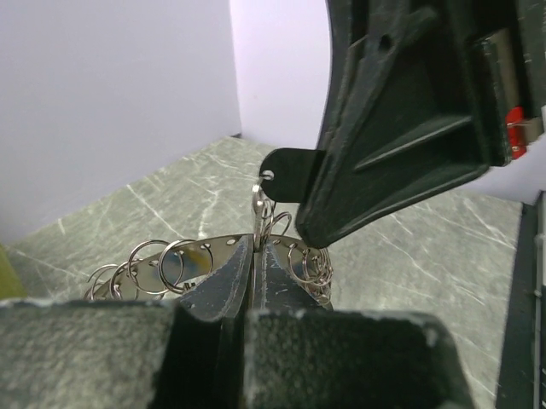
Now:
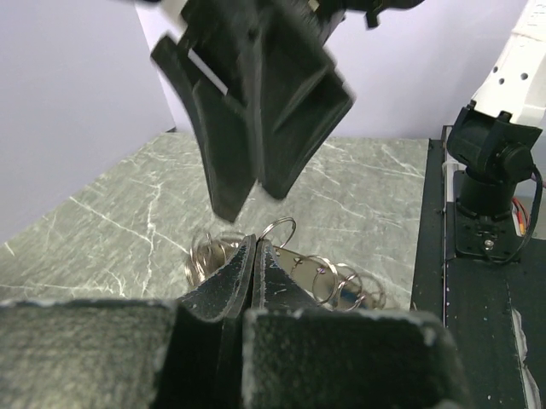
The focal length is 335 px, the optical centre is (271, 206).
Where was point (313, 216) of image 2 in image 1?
[379, 266]
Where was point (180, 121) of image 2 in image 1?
[248, 127]
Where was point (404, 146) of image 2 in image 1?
[491, 206]
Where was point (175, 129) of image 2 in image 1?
[240, 134]
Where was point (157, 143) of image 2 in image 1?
[220, 146]
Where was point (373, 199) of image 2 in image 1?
[451, 262]
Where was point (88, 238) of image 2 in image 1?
[137, 233]
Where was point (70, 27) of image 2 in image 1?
[165, 20]
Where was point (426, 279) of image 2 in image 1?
[514, 381]
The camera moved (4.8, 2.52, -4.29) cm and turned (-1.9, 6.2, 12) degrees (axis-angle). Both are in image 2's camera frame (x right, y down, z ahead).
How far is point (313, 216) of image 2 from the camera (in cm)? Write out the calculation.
Match in image 1: (379, 266)
Lens distortion: small
With the camera's turn undone = (379, 266) rotated by (1.9, -6.2, -12) degrees = (349, 234)
Parallax in x = 349 - 313 = 36 px
Pixels from centre = 349 - 271 = 78 px
Depth = (focal length × move right - pixels from centre × move ahead) / parallax = (335 × 4.8 - 78 × (-4.29)) / 36 = (1608 - (-334.62)) / 36 = 1942.62 / 36 = 54.0 cm
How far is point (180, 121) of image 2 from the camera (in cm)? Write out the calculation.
Match in image 1: (248, 127)
Lens distortion: small
With the camera's turn undone = (248, 127) rotated by (1.9, -6.2, -12) degrees = (193, 124)
Parallax in x = 193 - 180 = 13 px
Pixels from centre = 193 - 271 = -78 px
Depth = (focal length × move right - pixels from centre × move ahead) / parallax = (335 × 4.8 - (-78) × (-4.29)) / 13 = (1608 - 334.62) / 13 = 1273.38 / 13 = 98.0 cm
